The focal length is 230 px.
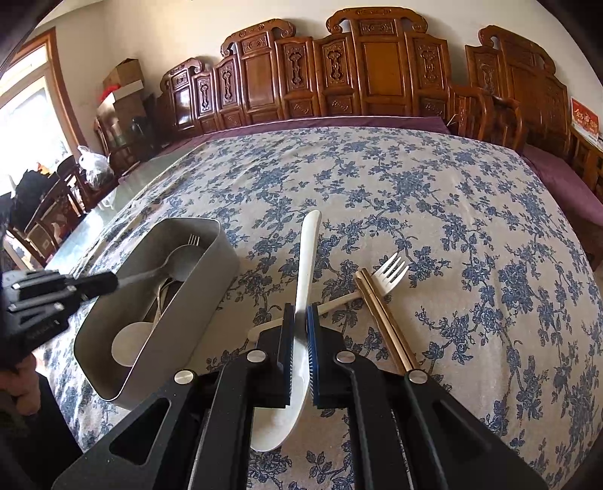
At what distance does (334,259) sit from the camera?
23.4 cm

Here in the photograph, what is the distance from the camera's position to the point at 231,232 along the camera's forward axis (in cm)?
30.1

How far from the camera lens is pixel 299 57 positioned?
0.930 meters

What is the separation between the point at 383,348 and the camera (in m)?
0.162

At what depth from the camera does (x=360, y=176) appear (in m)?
0.339

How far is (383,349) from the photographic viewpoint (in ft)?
0.531

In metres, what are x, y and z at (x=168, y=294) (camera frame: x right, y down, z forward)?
(-0.154, 0.046, 0.238)

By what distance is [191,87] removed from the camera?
4.069 feet

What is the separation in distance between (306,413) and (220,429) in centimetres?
11.8

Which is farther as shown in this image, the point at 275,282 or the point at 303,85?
the point at 303,85

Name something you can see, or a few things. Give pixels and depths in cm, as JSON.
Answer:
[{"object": "box", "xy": [170, 339], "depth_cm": 16.0}, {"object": "blue-flowered cloth", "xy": [415, 189], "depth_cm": 29.5}, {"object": "long white spoon", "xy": [309, 245], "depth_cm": 15.9}, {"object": "white plastic fork", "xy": [392, 270], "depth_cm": 19.5}]

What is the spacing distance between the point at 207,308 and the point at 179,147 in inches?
61.89

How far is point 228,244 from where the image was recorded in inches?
8.99

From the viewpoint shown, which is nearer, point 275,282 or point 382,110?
point 275,282

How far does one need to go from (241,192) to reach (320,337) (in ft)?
1.063

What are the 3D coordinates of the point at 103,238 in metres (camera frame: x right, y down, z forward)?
(-0.452, -0.036, 0.391)

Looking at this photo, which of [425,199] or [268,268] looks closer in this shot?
[268,268]

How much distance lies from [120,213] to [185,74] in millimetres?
1464
